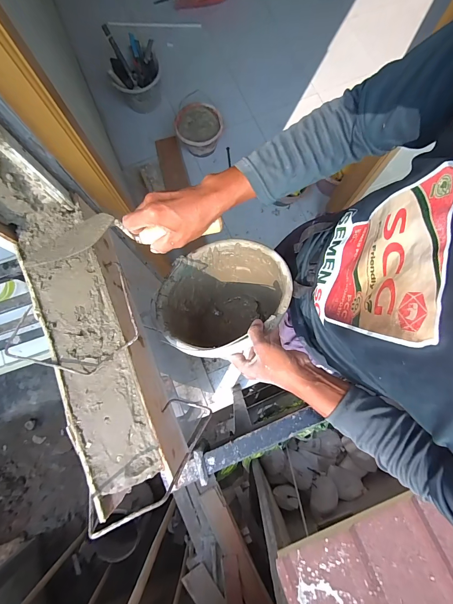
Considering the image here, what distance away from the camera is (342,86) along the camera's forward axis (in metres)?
1.71

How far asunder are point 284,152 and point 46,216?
1.258 feet

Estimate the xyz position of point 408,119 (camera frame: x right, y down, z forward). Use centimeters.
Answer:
(18.9, -18.9, 31.2)

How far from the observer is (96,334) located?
18.12 inches

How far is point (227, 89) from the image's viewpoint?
5.461 ft

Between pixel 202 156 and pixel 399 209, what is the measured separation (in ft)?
5.12

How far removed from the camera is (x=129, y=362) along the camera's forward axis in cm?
45.2

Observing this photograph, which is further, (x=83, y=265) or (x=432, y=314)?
(x=83, y=265)

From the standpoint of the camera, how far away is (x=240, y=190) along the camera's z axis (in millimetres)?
414

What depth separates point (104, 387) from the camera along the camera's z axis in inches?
17.44

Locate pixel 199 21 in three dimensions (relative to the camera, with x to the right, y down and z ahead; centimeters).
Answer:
(-16.0, -169.1, 181.6)

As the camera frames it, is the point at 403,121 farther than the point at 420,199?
Yes

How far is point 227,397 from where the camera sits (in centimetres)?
144.1

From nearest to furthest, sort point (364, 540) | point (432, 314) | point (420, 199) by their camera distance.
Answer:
1. point (432, 314)
2. point (420, 199)
3. point (364, 540)

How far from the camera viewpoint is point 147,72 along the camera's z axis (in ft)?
5.18

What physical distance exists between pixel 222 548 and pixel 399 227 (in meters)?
2.83

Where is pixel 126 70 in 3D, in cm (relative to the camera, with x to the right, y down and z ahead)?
(-52.7, -122.8, 159.4)

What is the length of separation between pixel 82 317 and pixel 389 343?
0.42 meters

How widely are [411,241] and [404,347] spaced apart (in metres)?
0.09

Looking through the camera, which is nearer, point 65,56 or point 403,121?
point 403,121

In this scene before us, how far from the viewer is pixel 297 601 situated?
1075 mm

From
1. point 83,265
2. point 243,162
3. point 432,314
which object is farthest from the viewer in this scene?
point 83,265

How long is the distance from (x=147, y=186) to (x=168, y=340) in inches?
50.65
